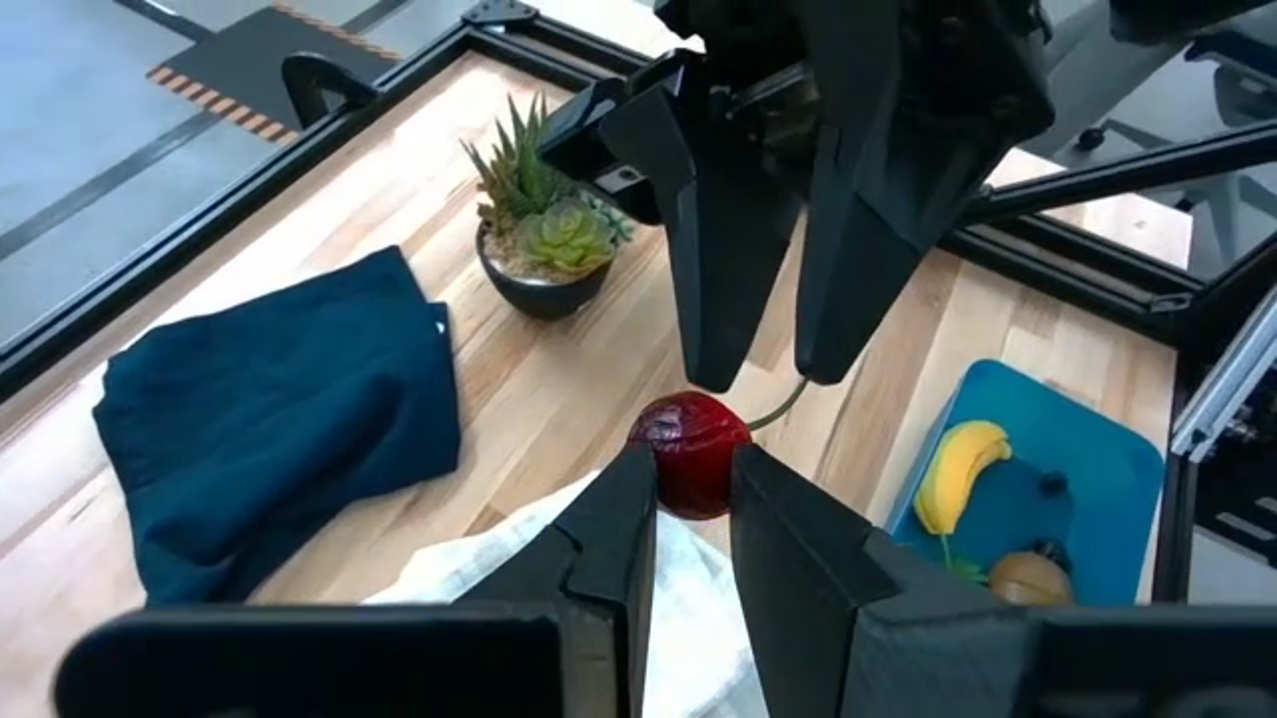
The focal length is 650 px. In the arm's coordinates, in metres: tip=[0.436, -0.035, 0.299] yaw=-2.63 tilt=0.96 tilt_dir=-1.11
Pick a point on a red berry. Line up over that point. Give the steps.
Red berry: pixel (695, 443)
Spot straight below the gripper: (702, 477)
Gap right in the image ~ -0.002 m
Gap up in the image ~ 0.003 m
Image right, in the arm's axes = (cos(yaw), sin(yaw)) = (cos(-2.63), sin(-2.63)) = (-0.872, -0.490)
Image up, in the arm's axes = (-sin(yaw), cos(yaw)) = (0.490, -0.872)
Move = gap right * image right + gap up * image up = -0.002 * (-0.872, -0.490) + 0.003 * (0.490, -0.872) = (0.003, -0.002) m
Goal = tip + move = (0.436, -0.035) + (0.003, -0.002) = (0.439, -0.037) m
Length of the move = sqrt(0.003**2 + (-0.002)**2) = 0.004 m
Lined up before the move (within 0.02 m)? 0.004 < 0.02, so yes
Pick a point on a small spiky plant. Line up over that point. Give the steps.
Small spiky plant: pixel (543, 220)
Spot straight below the gripper: (702, 477)
Gap right in the image ~ -0.065 m
Gap up in the image ~ 0.298 m
Image right, in the arm's axes = (cos(yaw), sin(yaw)) = (cos(-2.63), sin(-2.63)) = (-0.872, -0.490)
Image up, in the arm's axes = (-sin(yaw), cos(yaw)) = (0.490, -0.872)
Move = gap right * image right + gap up * image up = -0.065 * (-0.872, -0.490) + 0.298 * (0.490, -0.872) = (0.203, -0.228) m
Goal = tip + move = (0.436, -0.035) + (0.203, -0.228) = (0.639, -0.263) m
Length of the move = sqrt(0.203**2 + (-0.228)**2) = 0.305 m
Lined up before the move (within 0.02 m)? 0.305 >= 0.02, so no
